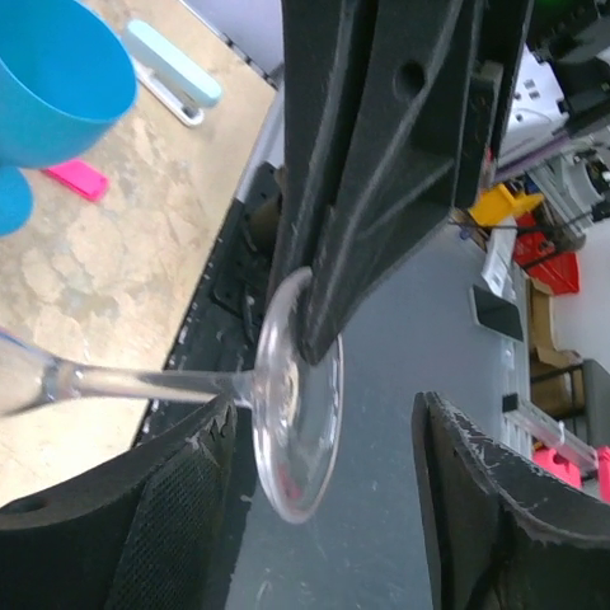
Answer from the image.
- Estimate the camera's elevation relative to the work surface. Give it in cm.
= 42.0
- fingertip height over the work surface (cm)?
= 31.3
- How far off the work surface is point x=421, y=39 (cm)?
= 37.0
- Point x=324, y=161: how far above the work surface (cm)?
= 33.5
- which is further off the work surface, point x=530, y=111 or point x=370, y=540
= point x=530, y=111
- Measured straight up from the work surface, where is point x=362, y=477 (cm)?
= 0.0
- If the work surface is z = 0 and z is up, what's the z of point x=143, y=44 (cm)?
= 3.8
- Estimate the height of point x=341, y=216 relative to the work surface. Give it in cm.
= 33.3
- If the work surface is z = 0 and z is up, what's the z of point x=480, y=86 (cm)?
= 36.6
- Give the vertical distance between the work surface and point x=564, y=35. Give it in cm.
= 37.1
